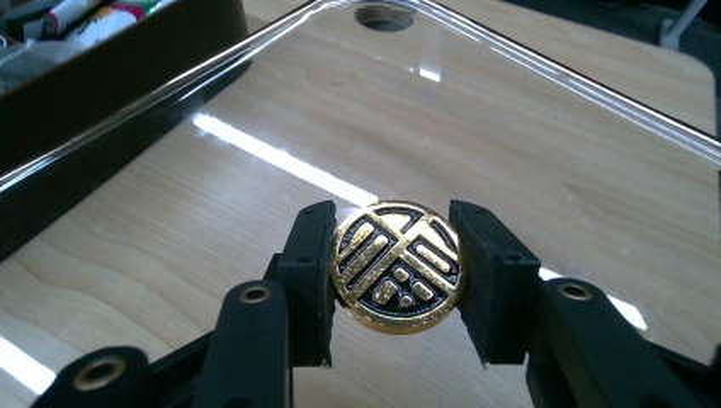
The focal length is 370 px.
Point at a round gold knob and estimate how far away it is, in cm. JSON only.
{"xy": [397, 262], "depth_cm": 8.7}
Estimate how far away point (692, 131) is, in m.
0.243
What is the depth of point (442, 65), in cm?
27.4
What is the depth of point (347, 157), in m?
0.217
